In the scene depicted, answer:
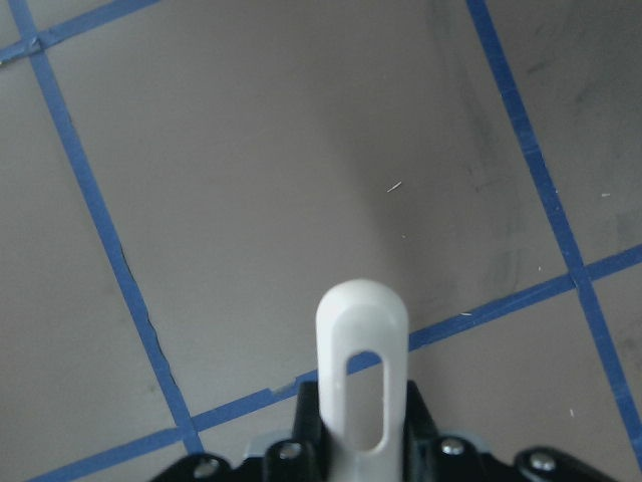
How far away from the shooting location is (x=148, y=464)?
0.28m

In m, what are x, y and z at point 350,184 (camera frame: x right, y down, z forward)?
(0.016, -0.033, 0.267)

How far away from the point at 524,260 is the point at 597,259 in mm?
42

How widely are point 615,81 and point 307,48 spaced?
175 millimetres

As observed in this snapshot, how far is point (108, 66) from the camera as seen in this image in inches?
10.44

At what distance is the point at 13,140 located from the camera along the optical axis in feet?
0.88

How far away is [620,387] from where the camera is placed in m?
0.27

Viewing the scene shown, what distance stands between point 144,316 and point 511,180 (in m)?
0.23

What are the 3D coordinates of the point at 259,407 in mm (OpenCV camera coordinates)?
(-37, 97, 274)

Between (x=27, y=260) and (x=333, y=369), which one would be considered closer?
(x=333, y=369)

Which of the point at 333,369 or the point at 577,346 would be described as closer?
the point at 333,369

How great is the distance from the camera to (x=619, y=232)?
0.27m

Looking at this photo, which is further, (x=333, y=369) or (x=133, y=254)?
(x=133, y=254)

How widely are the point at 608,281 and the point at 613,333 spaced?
0.101 feet

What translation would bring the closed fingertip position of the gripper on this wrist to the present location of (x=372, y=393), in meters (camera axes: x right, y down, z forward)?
(0.017, 0.030, 0.113)

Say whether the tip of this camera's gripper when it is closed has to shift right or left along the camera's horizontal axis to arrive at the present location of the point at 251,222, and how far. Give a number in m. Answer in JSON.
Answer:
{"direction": "left", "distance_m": 0.053}

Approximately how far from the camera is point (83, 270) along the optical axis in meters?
0.27

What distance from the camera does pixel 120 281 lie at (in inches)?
10.66

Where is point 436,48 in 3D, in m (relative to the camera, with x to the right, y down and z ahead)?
(0.064, -0.109, 0.262)

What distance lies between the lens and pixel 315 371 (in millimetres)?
272

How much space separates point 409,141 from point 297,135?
6.4cm

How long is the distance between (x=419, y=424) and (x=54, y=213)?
24.0 centimetres

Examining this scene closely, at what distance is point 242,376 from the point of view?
0.897ft

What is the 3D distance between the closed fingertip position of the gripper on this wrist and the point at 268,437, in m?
0.14

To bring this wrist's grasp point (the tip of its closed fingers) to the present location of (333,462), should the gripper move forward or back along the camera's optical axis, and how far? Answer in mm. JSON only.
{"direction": "back", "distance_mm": 28}
